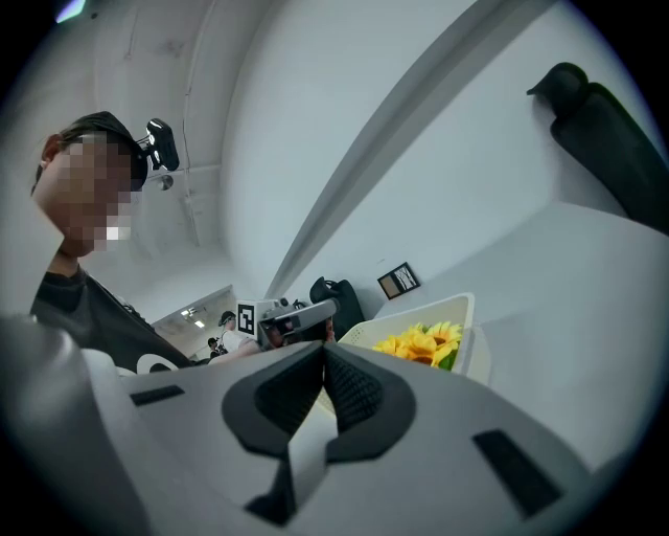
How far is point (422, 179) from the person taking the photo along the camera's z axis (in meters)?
0.60

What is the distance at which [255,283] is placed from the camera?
216.7cm

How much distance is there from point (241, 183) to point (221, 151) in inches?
27.36

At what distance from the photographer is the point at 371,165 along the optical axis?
720mm

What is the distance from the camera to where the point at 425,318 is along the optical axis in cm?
27.7

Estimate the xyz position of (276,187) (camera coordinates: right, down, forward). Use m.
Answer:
(-0.385, -0.588, 1.049)

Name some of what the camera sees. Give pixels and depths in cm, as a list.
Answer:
- flowers (418, 344): 16.5 cm

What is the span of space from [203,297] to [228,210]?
153.6 centimetres

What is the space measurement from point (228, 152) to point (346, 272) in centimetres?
181.9

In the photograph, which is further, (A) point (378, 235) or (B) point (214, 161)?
(B) point (214, 161)

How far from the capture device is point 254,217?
56.23 inches

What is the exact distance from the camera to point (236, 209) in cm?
166.3

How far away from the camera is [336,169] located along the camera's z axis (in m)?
0.70

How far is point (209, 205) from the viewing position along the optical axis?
77.73 inches

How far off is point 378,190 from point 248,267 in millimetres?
2001

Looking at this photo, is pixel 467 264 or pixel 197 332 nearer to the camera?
pixel 467 264

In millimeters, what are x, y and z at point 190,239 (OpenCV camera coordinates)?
(-2649, -558, 2422)
